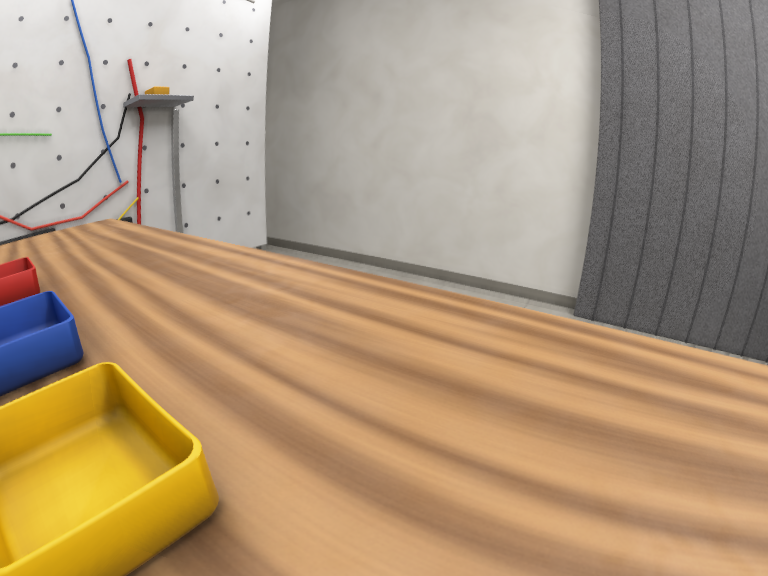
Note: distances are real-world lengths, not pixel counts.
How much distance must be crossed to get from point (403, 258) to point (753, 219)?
249.0 cm

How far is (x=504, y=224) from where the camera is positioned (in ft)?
8.028

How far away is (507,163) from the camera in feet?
7.603

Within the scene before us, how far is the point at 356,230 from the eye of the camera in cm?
309.6

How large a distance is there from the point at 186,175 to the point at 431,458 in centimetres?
238.8

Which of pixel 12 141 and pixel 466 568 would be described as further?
pixel 12 141

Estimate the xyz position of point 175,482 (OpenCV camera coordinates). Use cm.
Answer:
(-7.2, 6.7, 10.6)

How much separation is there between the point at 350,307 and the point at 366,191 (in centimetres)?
272.0

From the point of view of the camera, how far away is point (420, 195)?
2.713 meters

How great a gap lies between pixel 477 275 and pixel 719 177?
5.814ft

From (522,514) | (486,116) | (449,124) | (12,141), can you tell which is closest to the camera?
(522,514)

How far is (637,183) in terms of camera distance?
5.890ft

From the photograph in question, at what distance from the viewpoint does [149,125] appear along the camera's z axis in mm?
1747

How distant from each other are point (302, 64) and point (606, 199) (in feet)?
8.792

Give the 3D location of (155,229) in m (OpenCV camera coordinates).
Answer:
(-0.470, -0.120, 0.681)

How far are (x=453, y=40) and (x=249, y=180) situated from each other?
1.744m

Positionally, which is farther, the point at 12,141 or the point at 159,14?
the point at 159,14

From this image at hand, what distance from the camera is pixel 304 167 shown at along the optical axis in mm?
3205

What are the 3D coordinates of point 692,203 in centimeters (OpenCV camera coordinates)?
(176.1, -48.2, 163.8)

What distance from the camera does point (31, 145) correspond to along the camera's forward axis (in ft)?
3.893

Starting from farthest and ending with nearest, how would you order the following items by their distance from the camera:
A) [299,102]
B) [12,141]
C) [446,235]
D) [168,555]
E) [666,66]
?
[299,102]
[446,235]
[666,66]
[12,141]
[168,555]

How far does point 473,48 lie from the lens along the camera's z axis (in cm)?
218.0

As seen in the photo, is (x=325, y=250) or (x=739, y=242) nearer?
(x=739, y=242)
